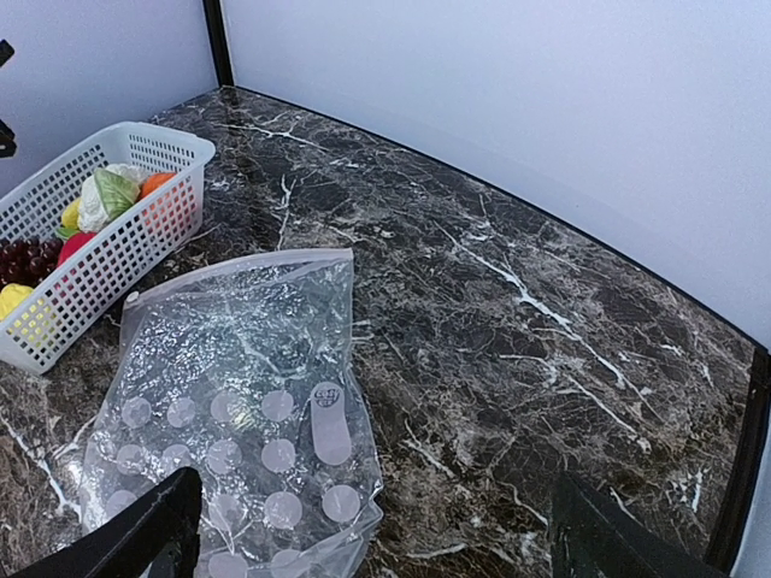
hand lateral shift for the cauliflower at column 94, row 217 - left 315 mm
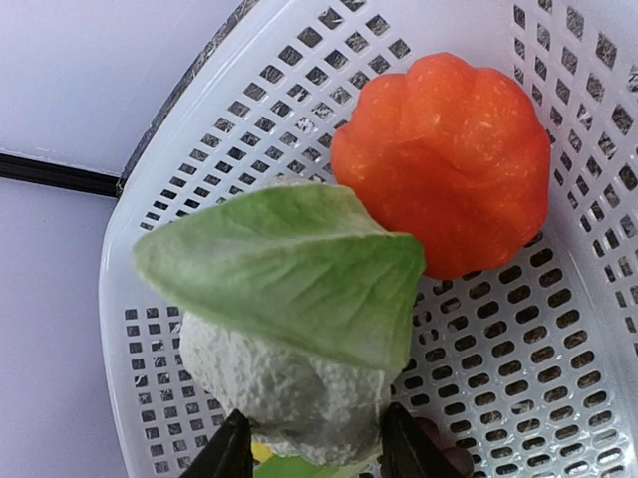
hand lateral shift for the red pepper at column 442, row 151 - right 37 mm
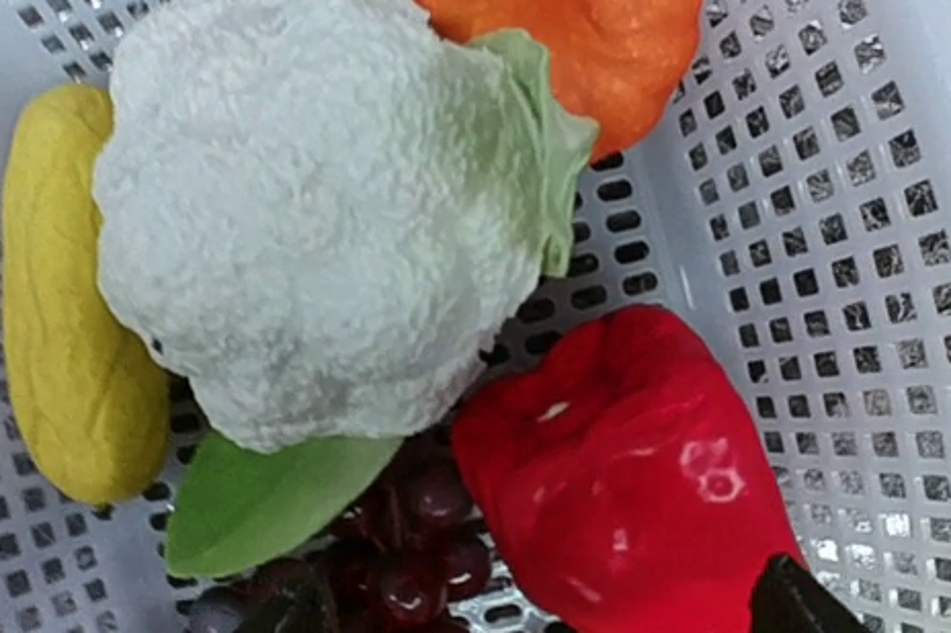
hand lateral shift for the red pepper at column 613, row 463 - right 14 mm
